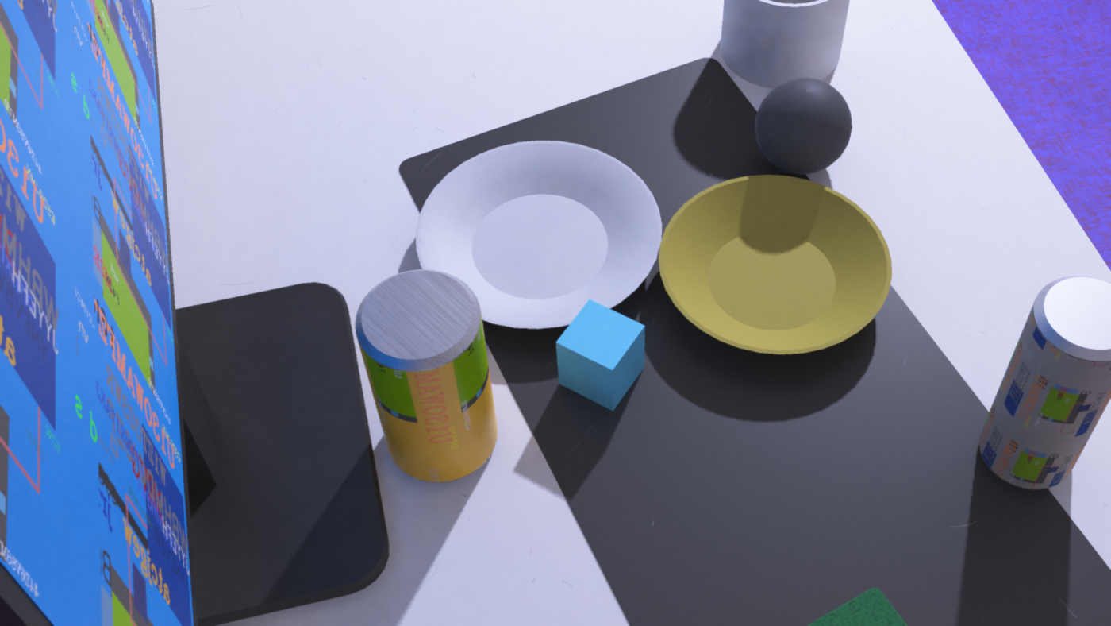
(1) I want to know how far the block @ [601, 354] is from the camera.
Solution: Approx. 75.8 cm
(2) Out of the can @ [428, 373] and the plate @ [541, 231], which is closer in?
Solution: The can
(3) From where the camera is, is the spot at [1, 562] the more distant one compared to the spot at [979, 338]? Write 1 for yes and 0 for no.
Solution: 0
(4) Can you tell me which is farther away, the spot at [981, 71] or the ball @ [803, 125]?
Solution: The spot at [981, 71]
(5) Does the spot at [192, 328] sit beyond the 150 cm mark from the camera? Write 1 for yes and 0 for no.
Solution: 0
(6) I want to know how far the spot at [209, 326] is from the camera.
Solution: Approx. 82.4 cm
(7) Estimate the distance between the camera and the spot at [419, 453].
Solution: Approx. 73.2 cm
